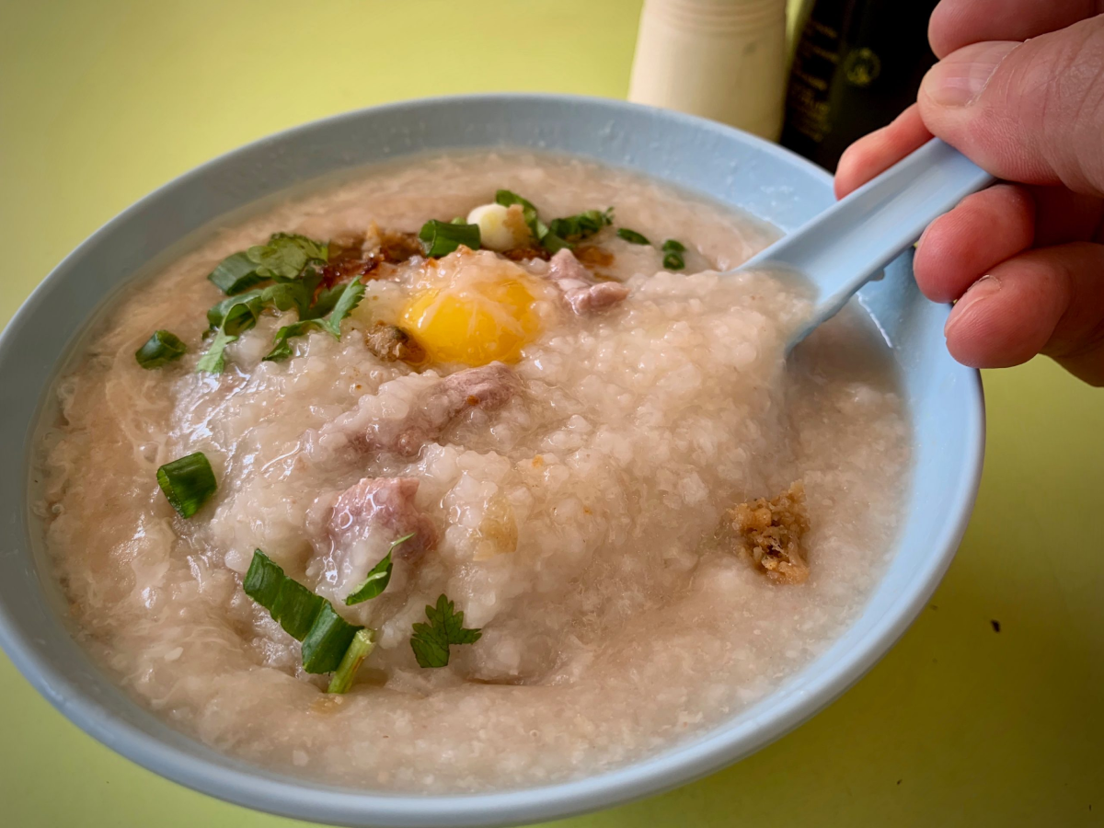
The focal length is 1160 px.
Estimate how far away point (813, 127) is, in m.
0.320
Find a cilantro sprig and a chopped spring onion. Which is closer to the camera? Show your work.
Cilantro sprig: pixel (280, 294), depth ≈ 23.6 cm
Chopped spring onion: pixel (300, 615), depth ≈ 19.1 cm
Depths: 19.1 < 23.6
Answer: chopped spring onion
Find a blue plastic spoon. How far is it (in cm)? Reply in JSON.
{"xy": [871, 226], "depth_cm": 23.4}
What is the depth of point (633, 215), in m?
0.271
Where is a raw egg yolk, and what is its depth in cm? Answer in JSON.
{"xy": [475, 316], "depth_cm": 22.9}
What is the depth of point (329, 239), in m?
0.262
